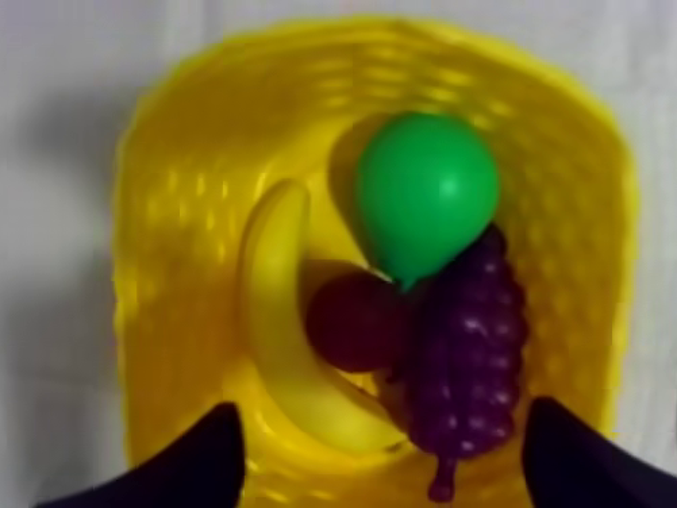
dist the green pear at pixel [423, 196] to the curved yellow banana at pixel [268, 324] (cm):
9.9
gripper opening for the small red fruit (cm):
5.1
